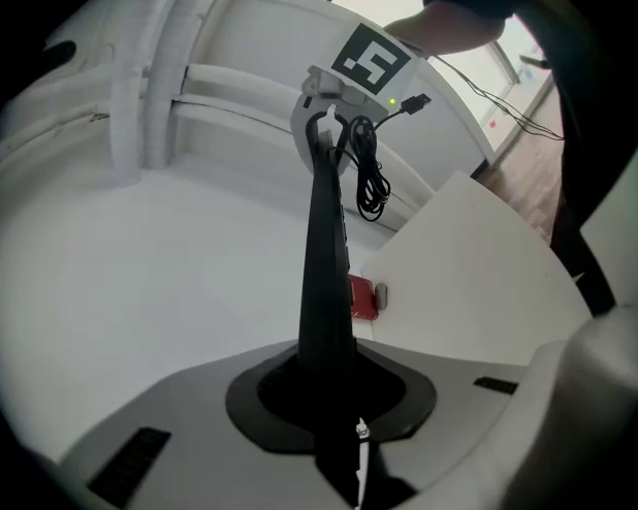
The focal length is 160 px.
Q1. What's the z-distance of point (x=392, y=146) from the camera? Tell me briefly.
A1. About 69.1 centimeters from the camera.

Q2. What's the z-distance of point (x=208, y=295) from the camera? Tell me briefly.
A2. About 33.8 centimeters from the camera.

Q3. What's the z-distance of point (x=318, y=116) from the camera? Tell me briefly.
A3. About 16.2 centimeters from the camera.

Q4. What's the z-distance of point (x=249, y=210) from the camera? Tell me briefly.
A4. About 57.3 centimeters from the camera.

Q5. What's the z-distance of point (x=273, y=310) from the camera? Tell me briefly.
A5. About 40.4 centimeters from the camera.

